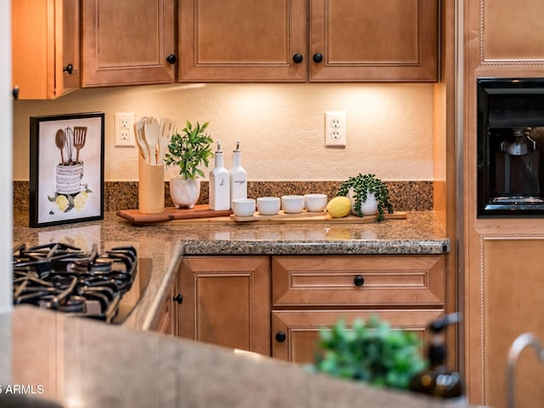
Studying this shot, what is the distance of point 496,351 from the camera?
3.29 metres

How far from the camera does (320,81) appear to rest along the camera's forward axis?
356 centimetres

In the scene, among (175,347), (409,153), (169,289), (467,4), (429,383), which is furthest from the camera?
(409,153)

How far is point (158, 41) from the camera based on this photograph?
3553 mm

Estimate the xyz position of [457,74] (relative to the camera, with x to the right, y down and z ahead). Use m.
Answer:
(0.61, -0.43, 3.28)

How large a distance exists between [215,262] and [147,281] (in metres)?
0.69

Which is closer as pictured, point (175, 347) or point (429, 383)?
point (429, 383)

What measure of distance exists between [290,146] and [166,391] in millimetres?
2673

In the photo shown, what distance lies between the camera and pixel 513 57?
10.6ft

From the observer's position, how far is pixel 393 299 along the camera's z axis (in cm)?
330

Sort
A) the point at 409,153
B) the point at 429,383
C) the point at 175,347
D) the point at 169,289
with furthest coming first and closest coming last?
the point at 409,153 → the point at 169,289 → the point at 175,347 → the point at 429,383

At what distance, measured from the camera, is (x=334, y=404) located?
1.16 meters

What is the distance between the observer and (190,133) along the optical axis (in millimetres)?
3663

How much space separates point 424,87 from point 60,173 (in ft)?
4.61

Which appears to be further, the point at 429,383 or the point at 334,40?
the point at 334,40

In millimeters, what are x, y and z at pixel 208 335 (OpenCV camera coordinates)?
(-212, 438, 3336)

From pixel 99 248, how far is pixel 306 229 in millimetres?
757

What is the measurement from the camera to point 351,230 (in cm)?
346

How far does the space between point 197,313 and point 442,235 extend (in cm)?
85

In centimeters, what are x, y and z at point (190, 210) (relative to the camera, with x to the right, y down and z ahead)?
(-30, 2, 368)

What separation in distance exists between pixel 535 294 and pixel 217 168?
1.23m

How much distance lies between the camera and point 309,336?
3333 mm

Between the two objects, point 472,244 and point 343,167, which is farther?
point 343,167
